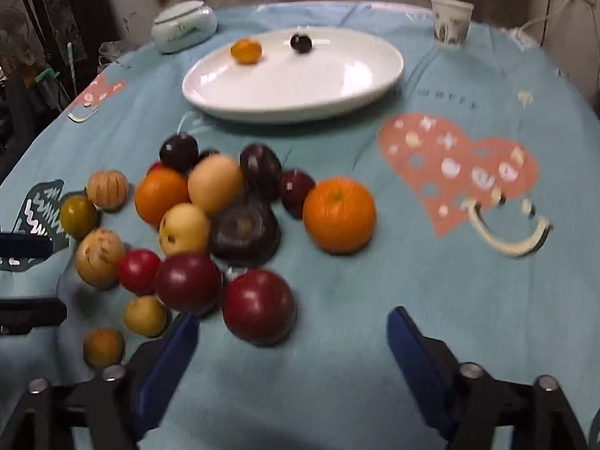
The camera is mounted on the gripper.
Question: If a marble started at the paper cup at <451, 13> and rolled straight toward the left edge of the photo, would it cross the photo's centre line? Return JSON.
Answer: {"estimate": "yes"}

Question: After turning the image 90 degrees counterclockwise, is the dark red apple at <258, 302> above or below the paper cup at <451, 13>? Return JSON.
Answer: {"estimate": "below"}

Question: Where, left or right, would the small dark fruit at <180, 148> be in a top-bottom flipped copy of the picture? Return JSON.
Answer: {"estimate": "left"}

